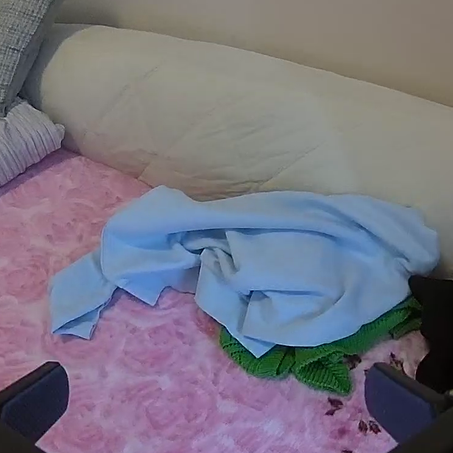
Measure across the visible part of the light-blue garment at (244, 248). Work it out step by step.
Physical size ≈ 22.2 cm
Endpoints: (241, 343), (247, 195)
Size in the image = √((247 - 241)² + (343 - 195)²) = 148 px
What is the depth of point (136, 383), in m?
0.59
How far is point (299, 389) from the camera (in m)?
0.58
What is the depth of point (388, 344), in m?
0.60
